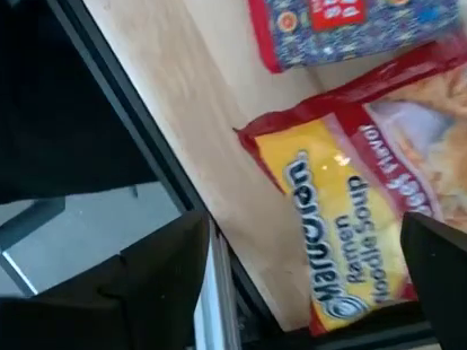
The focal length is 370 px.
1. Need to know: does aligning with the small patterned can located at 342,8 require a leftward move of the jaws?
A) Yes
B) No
B)
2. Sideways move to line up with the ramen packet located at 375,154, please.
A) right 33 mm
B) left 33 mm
A)
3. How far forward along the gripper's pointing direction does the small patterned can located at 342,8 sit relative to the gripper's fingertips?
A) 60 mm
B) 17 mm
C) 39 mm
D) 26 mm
A)
